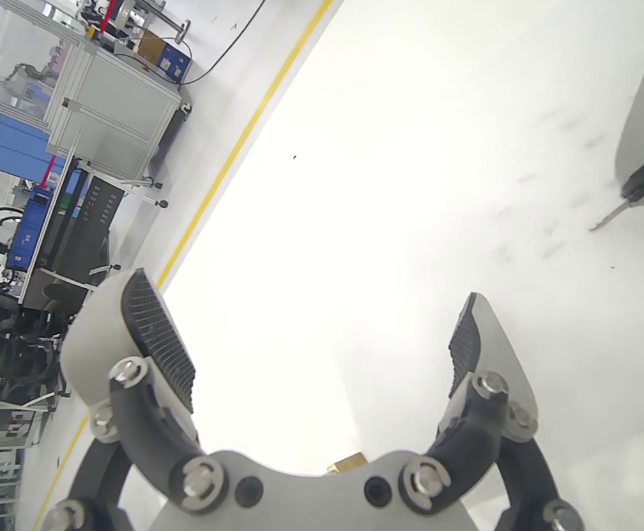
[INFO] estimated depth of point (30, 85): 2.3 m
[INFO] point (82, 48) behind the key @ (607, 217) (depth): 2.0 m
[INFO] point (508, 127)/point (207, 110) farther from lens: point (207, 110)
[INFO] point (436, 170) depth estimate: 0.2 m
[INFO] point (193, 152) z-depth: 2.5 m
